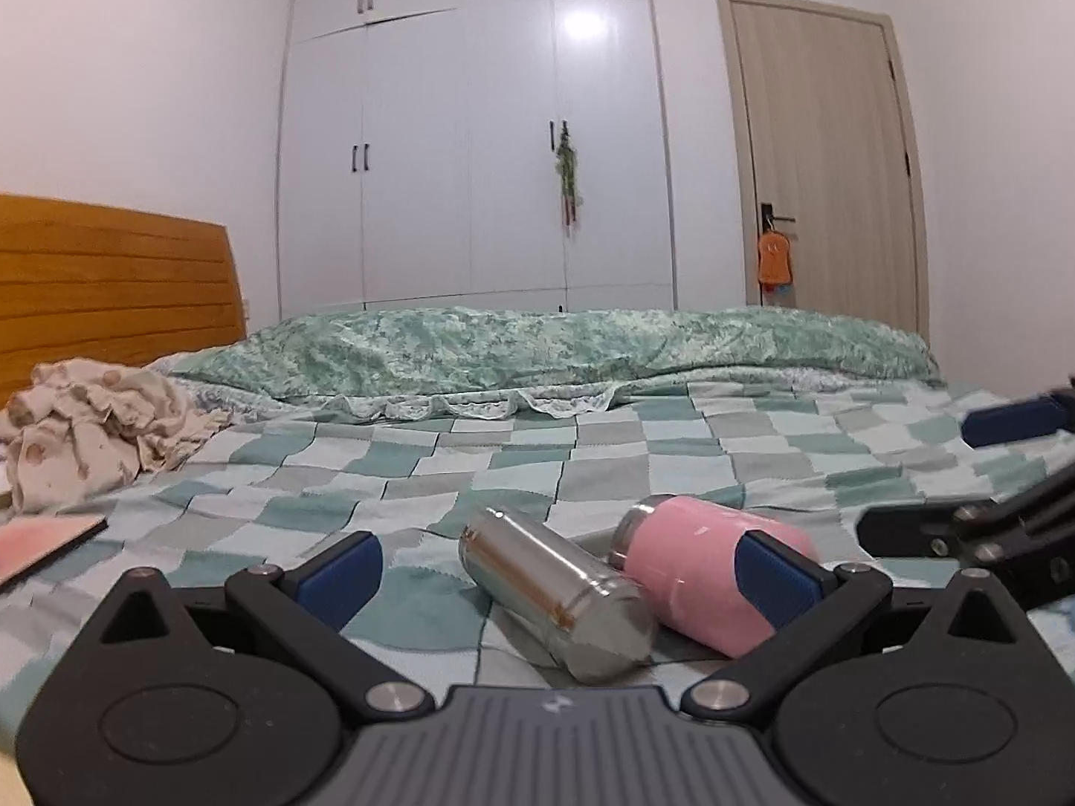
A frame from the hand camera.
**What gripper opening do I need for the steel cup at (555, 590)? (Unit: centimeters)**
about 5.5 centimeters

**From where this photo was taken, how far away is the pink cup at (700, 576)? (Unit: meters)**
about 0.278 meters

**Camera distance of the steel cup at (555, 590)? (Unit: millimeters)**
about 280 millimeters

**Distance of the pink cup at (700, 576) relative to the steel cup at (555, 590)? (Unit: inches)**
about 3.0 inches

